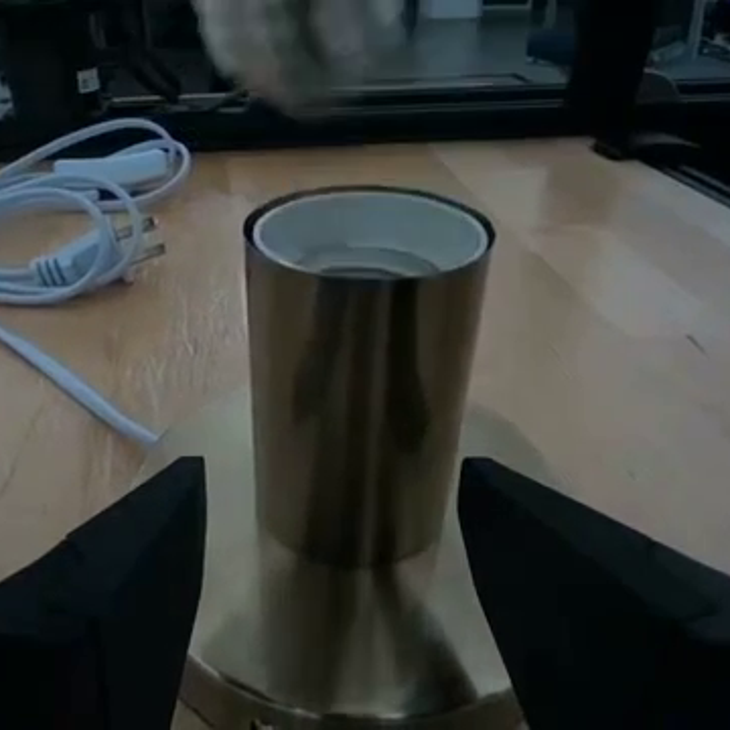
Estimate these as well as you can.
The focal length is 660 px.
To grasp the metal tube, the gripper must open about 3.7 cm.
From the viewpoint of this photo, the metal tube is 10.3 cm away.
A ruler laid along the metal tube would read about 7.2 cm.
